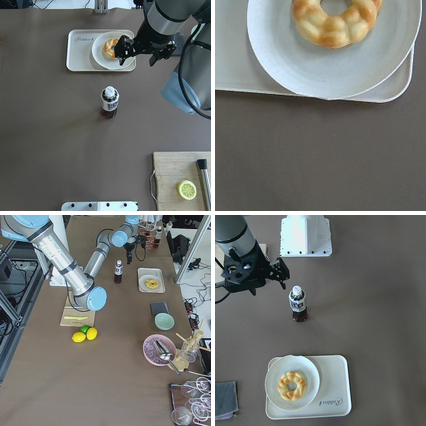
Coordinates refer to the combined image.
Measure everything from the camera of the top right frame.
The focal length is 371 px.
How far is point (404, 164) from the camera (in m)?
0.421
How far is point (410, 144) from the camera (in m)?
0.421
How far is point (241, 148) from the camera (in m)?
0.463
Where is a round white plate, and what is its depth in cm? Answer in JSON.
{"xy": [379, 47], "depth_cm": 42.7}
